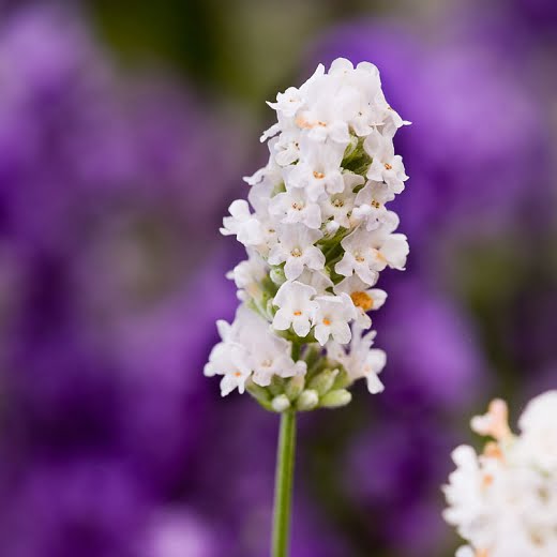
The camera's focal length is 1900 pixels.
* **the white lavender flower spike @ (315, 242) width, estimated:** 2.1 centimetres
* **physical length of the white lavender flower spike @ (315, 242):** 4.1 centimetres
